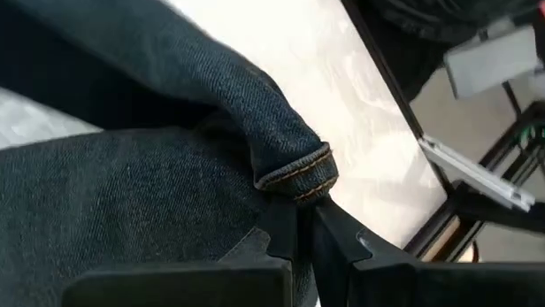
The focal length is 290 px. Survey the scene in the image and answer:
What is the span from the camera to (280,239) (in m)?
0.068

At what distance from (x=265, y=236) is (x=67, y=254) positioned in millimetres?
119

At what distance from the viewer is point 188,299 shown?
3.7cm

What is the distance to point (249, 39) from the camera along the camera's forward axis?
1.078ft

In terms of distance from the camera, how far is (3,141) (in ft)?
0.775

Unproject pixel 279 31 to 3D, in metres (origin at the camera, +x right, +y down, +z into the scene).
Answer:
(0.008, -0.146, 0.343)

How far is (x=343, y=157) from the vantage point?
391 mm

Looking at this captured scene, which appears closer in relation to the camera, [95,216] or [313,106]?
[95,216]

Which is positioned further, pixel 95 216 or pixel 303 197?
pixel 95 216

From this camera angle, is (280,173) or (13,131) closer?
(280,173)

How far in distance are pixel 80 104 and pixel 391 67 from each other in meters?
0.378

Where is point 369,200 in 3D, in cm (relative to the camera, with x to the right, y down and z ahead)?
(14.0, 6.8, 41.2)

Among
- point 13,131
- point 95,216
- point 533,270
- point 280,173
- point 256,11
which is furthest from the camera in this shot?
point 256,11

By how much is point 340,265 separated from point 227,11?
0.319 m

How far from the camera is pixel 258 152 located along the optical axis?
0.099 metres

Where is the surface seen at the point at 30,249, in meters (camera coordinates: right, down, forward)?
(-0.119, 0.048, 0.141)

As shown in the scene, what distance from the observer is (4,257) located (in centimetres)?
14.2

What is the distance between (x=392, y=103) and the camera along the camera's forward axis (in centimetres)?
41.7

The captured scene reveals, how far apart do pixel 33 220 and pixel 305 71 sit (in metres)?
0.304

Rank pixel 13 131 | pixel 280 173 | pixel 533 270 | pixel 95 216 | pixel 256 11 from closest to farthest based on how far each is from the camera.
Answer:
1. pixel 533 270
2. pixel 280 173
3. pixel 95 216
4. pixel 13 131
5. pixel 256 11

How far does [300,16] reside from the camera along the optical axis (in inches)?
13.89

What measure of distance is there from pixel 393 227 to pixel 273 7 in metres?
0.352

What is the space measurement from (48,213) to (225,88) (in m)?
0.114
